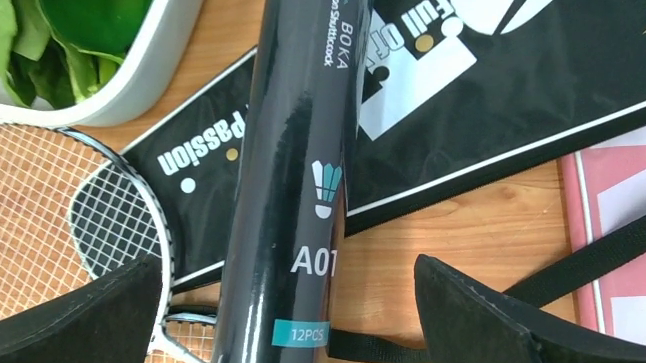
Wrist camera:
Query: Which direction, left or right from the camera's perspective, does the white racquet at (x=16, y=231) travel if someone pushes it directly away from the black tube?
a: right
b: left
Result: b
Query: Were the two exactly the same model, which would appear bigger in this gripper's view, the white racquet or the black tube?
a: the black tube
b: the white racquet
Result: a
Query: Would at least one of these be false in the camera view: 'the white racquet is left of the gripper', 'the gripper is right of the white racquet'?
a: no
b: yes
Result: a
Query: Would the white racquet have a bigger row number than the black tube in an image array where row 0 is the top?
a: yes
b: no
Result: b
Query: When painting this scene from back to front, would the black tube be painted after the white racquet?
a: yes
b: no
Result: a
